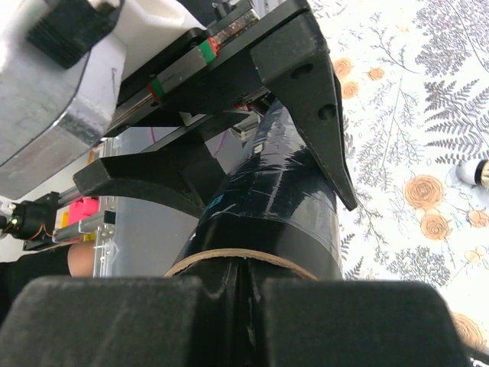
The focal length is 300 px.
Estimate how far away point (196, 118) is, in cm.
16.0
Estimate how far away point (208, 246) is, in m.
0.098
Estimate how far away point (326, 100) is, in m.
0.119
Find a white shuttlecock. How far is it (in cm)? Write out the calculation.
Pixel: (472, 172)
Endpoints: (472, 160), (472, 184)
Size in the image = 184 - 160 = 24 px
Actual size ≈ 2.5 cm
Distance from the camera = focal length · actual size / size in the image = 300 · 2.5 / 24 = 31.2 cm
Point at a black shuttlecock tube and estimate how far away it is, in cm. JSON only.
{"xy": [272, 208], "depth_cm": 11.3}
